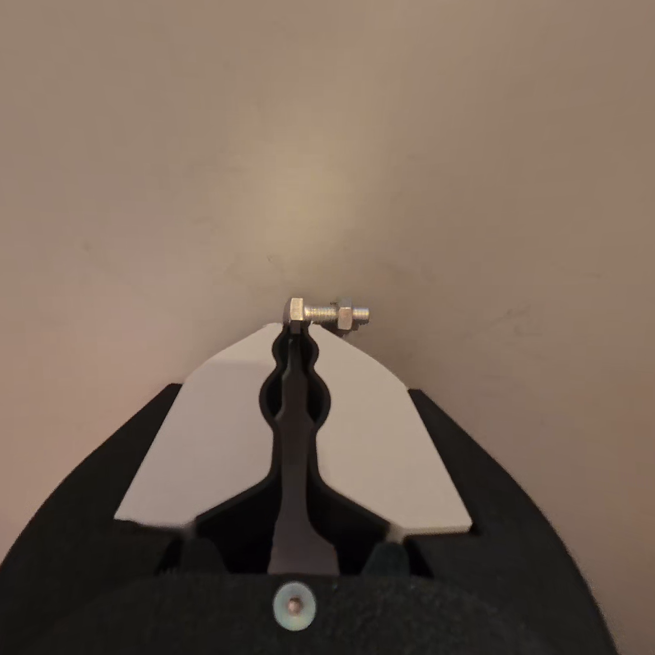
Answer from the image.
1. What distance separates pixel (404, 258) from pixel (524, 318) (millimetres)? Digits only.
60
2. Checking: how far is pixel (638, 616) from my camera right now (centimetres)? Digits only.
18.3
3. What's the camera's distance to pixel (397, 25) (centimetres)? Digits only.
15.1
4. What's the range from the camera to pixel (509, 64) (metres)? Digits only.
0.159
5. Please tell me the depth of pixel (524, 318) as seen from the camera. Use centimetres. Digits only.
16.6
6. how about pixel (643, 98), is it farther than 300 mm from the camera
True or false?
False.
